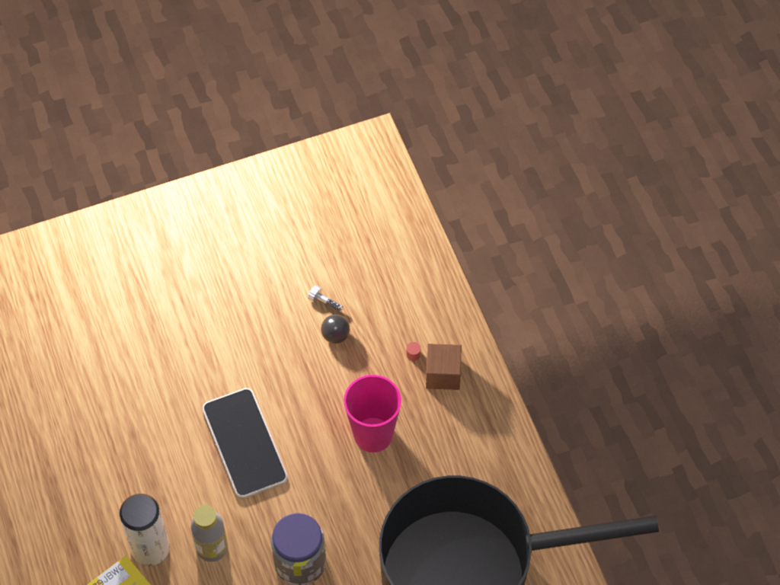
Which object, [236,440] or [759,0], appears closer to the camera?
[236,440]

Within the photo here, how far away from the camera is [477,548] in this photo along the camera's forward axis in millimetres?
2542

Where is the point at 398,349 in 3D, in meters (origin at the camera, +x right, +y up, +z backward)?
(0.013, -0.083, -2.699)

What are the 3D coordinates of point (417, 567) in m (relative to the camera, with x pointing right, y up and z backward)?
(0.037, -0.374, -2.529)

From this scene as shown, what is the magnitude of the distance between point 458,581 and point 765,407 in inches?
45.75

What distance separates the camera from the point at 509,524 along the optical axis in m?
2.51

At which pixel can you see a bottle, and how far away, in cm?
[209, 534], 246.3 cm

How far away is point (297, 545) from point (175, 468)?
256 millimetres

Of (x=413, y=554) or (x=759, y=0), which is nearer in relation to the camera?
(x=413, y=554)

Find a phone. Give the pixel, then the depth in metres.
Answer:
(244, 443), 2.616 metres

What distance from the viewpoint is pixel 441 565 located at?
2.53 metres

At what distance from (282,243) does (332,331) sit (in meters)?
0.19

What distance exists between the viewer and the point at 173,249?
2.78 meters

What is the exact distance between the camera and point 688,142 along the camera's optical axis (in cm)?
378.8

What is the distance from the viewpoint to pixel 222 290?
2748 mm

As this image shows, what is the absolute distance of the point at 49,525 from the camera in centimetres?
256.4

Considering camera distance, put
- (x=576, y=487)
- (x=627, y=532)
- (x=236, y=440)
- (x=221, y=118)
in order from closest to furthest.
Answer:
1. (x=627, y=532)
2. (x=236, y=440)
3. (x=576, y=487)
4. (x=221, y=118)

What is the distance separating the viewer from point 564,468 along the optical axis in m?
3.43

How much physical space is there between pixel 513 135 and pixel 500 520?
55.85 inches
